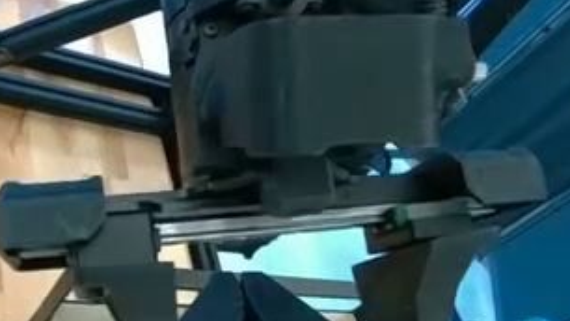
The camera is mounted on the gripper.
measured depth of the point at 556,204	247.7 centimeters
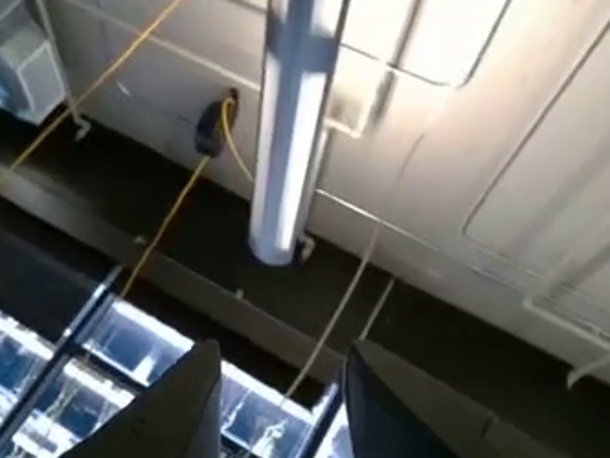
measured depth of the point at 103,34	323.8 centimeters
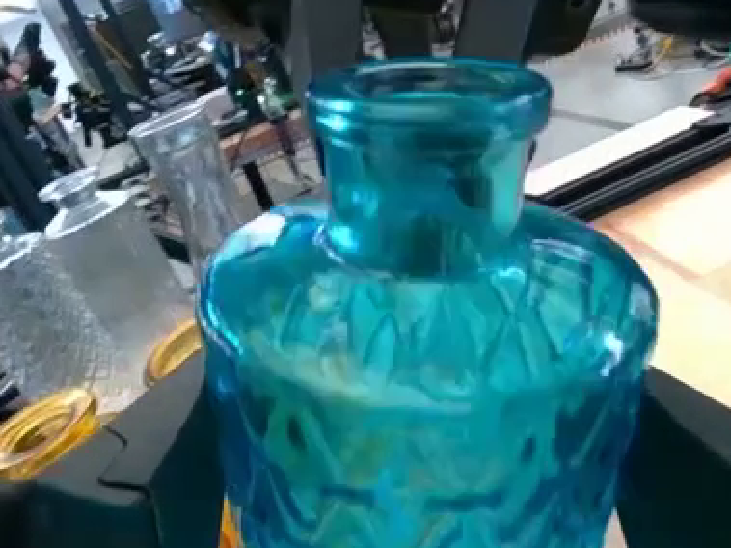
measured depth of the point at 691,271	54.0 centimeters
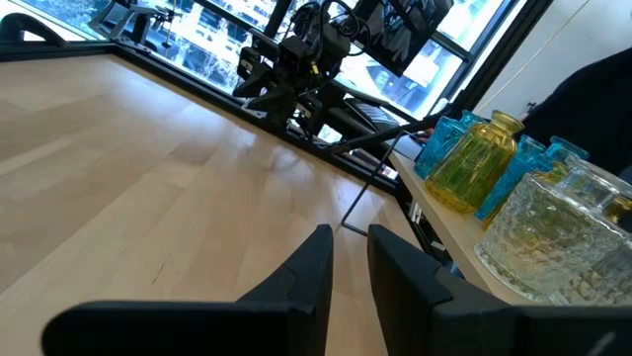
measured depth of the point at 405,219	71.6 centimeters
